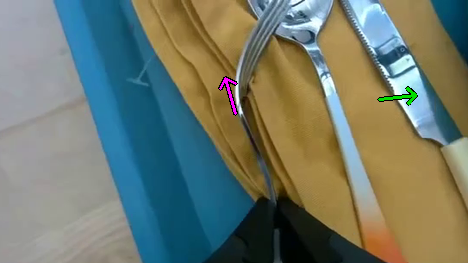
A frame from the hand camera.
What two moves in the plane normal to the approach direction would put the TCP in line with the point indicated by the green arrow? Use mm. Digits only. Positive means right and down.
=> 59, -41
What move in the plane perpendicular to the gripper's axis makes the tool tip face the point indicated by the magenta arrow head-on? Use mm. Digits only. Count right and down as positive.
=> -18, -47
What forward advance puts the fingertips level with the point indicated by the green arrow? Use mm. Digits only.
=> 17
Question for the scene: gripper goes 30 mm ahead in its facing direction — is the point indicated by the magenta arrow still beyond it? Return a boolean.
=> false
